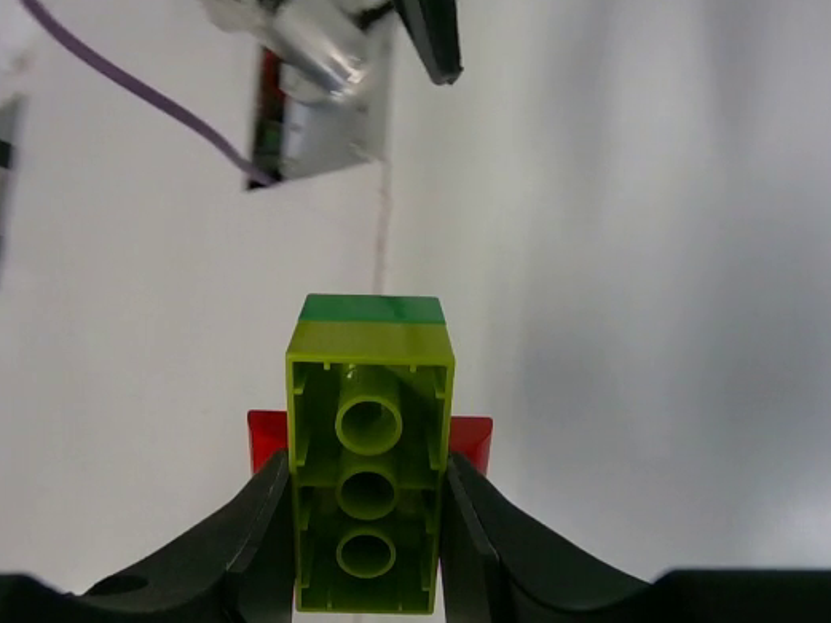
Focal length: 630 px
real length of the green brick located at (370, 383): 7 cm
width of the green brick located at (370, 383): 3 cm
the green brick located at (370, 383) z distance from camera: 12 cm
